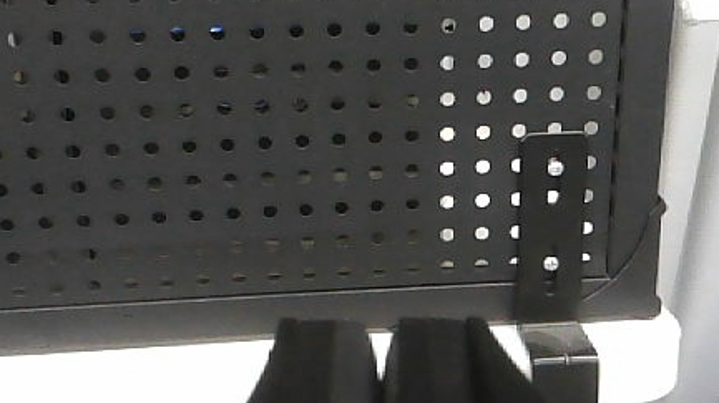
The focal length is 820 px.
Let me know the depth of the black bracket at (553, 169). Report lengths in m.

0.363 m

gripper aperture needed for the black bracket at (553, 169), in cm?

2.8 cm

